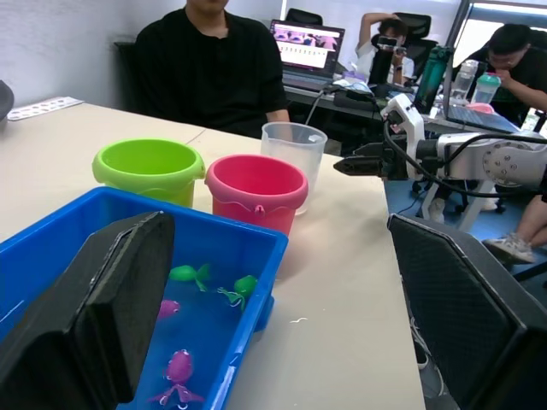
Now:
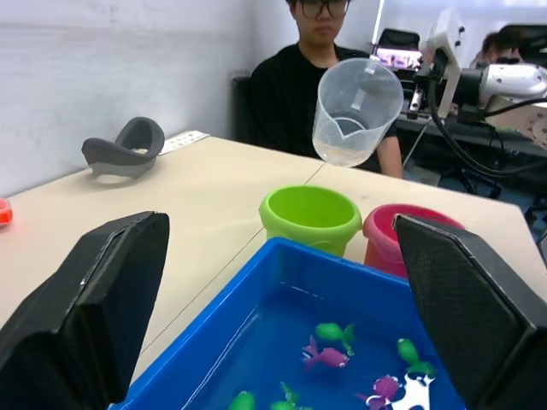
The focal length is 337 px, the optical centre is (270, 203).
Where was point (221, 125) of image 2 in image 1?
[102, 91]
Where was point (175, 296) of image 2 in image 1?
out of view
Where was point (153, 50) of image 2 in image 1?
out of view
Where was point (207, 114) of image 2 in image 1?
[84, 81]
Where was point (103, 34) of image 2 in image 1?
out of view
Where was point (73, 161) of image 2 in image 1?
out of view
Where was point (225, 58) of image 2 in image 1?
[99, 17]
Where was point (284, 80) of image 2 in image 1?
[169, 46]
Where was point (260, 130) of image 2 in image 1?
[148, 99]
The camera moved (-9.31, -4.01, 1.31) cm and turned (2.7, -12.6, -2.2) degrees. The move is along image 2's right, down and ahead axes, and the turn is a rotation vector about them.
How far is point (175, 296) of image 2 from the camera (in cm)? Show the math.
In image 1: out of view, so can't triangulate
Estimated depth ≈ 37.0 cm
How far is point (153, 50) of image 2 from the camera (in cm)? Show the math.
In image 1: out of view, so can't triangulate
Estimated depth ≈ 73.8 cm
